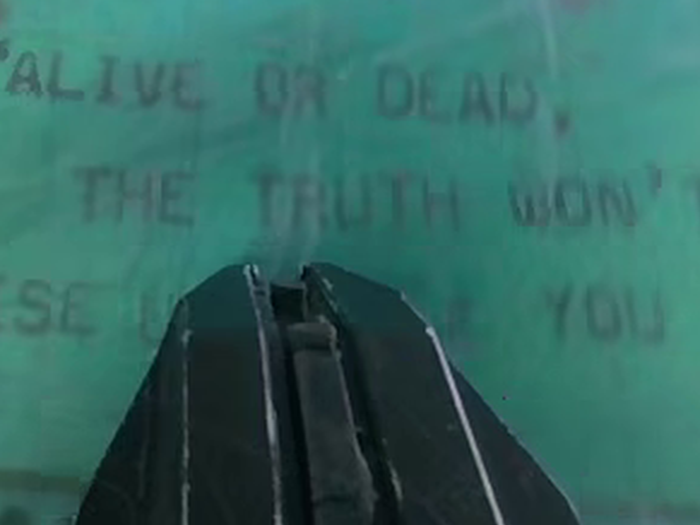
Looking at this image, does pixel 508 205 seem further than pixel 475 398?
Yes

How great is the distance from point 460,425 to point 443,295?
3.6 cm

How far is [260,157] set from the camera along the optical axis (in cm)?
10.8

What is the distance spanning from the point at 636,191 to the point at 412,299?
0.030m

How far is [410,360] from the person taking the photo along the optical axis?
7.6 centimetres

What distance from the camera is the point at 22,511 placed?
88 mm

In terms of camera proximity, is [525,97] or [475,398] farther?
[525,97]

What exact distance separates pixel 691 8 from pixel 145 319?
7.9 cm

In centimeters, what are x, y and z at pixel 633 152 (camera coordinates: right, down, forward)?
(3.3, -1.3, 11.7)

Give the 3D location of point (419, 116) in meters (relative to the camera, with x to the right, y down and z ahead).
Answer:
(0.008, -0.017, 0.113)

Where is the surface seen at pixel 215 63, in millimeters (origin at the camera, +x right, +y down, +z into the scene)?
(-16, -23, 110)

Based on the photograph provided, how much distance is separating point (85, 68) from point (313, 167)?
2.9cm

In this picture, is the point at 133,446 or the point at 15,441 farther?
the point at 15,441

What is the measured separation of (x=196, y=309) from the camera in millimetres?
80

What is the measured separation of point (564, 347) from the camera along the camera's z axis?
0.349 feet

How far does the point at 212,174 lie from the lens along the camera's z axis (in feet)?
0.347

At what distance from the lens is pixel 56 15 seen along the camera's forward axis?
108 mm

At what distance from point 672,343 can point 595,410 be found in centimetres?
1.2

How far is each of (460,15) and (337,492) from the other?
71 mm

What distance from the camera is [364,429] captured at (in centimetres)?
7.0

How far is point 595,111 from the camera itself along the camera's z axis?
0.118 meters
